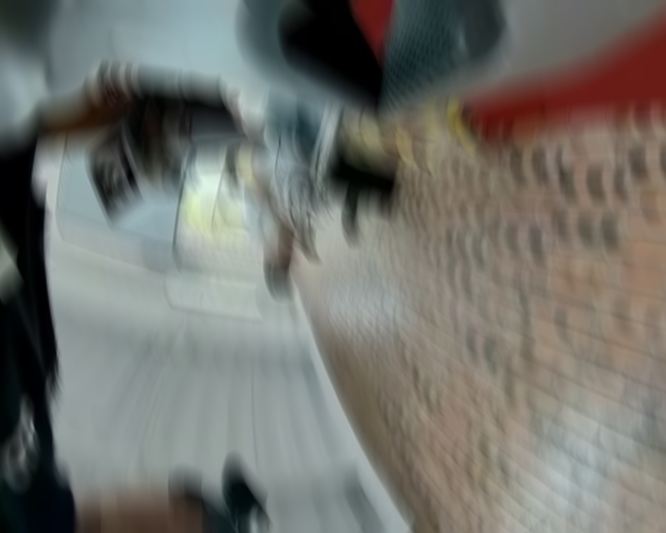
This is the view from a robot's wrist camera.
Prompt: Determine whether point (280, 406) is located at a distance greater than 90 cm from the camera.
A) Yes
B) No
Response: A

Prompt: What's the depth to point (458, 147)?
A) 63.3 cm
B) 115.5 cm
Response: A

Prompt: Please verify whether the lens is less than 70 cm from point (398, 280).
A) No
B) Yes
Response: A

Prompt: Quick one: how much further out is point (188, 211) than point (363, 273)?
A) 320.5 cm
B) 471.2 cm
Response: A

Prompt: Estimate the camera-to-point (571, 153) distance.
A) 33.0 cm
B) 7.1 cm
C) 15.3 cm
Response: A

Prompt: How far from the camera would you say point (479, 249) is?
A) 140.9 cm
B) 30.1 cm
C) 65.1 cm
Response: C

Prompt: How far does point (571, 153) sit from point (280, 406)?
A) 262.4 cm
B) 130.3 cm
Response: A

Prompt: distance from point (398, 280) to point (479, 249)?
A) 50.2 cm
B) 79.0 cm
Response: A

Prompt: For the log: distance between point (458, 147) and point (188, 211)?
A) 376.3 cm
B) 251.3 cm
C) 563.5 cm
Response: C

